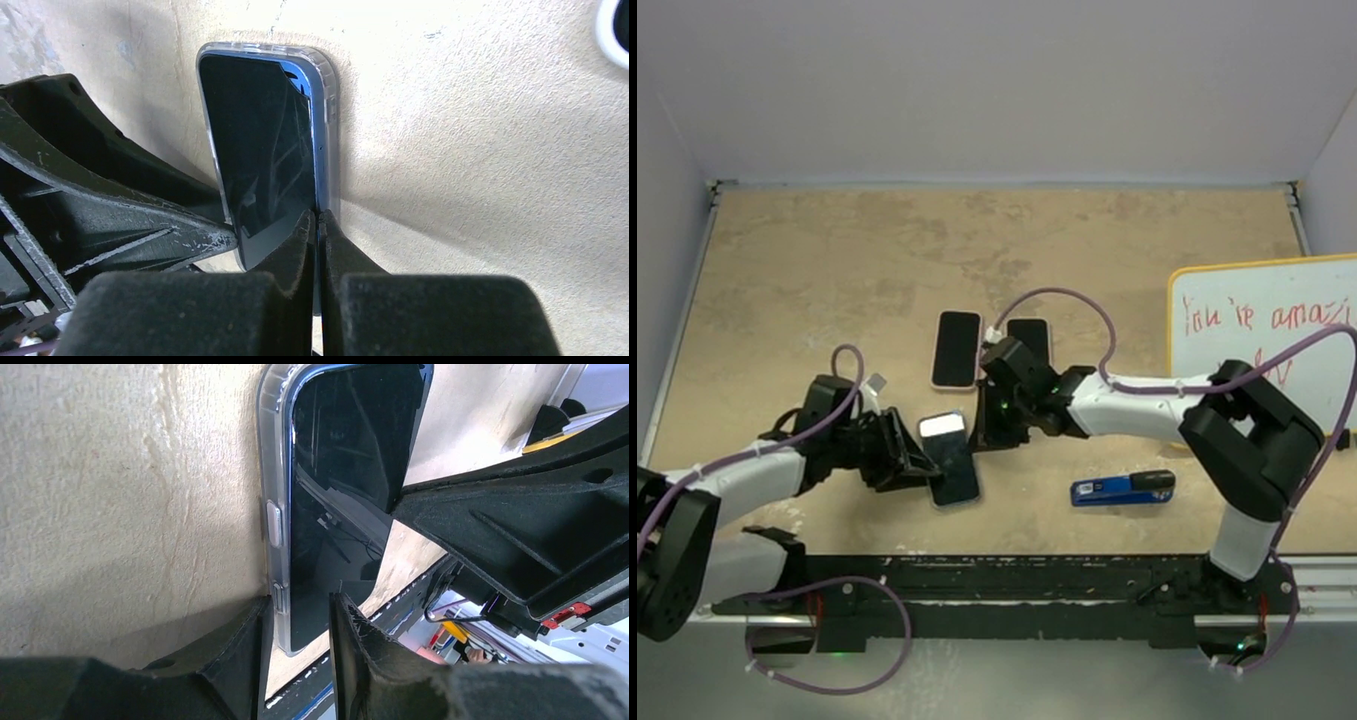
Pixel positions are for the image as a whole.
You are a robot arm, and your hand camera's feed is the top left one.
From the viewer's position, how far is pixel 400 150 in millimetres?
131

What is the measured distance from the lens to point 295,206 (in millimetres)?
160

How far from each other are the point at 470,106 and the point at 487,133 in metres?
0.011

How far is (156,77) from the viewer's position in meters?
0.194

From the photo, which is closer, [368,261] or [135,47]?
[368,261]

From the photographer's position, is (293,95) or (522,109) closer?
(522,109)

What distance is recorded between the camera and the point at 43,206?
141 mm

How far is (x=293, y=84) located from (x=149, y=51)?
0.372 ft

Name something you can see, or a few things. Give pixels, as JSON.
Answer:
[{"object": "clear phone case", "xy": [330, 111]}]

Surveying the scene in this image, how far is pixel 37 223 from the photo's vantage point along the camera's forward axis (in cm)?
13.8

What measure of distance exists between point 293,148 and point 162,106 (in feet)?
0.374

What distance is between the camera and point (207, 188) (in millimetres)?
202

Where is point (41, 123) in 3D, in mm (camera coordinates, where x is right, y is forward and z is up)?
(-143, 162, 31)

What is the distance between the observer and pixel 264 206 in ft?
0.572

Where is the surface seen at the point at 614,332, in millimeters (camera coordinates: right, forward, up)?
(110, 120, -56)

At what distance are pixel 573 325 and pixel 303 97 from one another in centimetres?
14.1

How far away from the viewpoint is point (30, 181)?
13.4cm

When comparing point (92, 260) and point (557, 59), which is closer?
point (557, 59)
